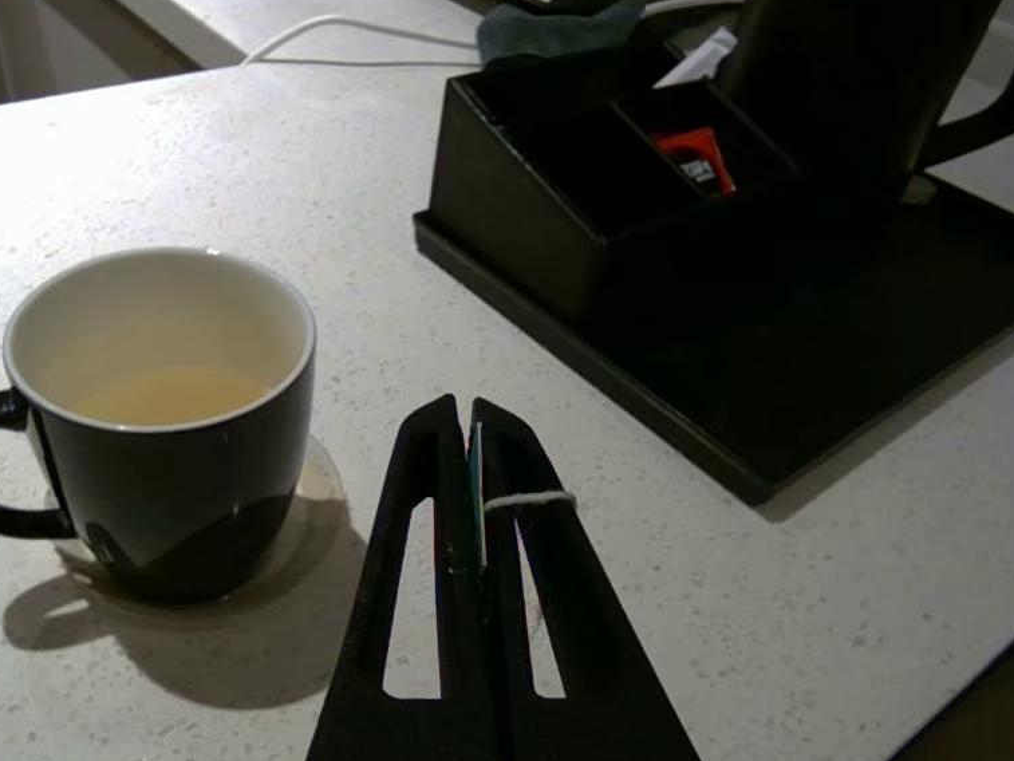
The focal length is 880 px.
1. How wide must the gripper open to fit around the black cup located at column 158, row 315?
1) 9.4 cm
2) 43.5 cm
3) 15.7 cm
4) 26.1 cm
1
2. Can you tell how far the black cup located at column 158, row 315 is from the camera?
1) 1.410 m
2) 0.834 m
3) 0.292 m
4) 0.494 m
3
